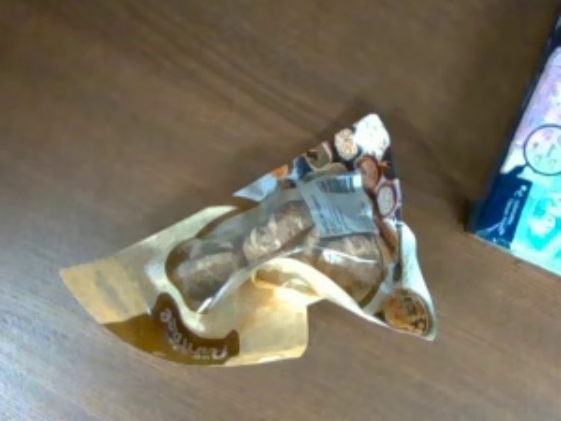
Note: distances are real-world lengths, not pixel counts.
A straight line from the spot at pixel (x=550, y=68) to the spot at pixel (x=68, y=238) would be 12.4 in long.
From the viewpoint of this photo, the spot at pixel (x=371, y=261) is 13.4 in away.
The camera is separated from the spot at pixel (x=550, y=68) by 12.6 in.
